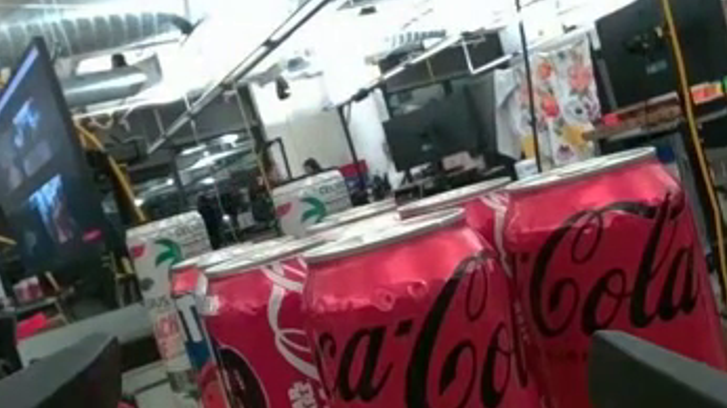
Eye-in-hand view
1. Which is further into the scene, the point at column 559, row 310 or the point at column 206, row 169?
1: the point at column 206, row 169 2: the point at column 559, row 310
1
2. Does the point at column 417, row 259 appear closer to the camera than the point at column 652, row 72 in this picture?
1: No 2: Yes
2
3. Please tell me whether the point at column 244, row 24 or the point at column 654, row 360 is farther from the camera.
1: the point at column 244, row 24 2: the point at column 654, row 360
1
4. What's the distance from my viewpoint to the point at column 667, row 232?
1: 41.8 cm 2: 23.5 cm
2
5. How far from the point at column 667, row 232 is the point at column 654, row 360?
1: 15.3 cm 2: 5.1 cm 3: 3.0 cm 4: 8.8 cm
1
